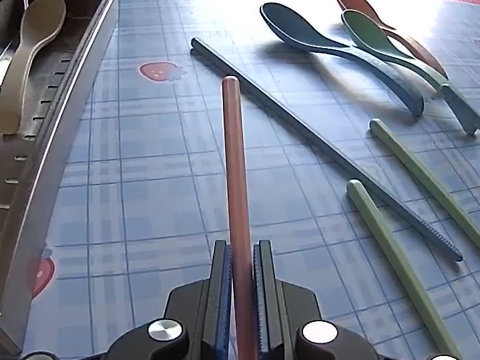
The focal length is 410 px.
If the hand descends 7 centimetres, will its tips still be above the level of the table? no
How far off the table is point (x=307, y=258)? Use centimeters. 0.0
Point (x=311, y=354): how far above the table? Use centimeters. 6.6
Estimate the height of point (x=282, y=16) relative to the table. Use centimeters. 1.6
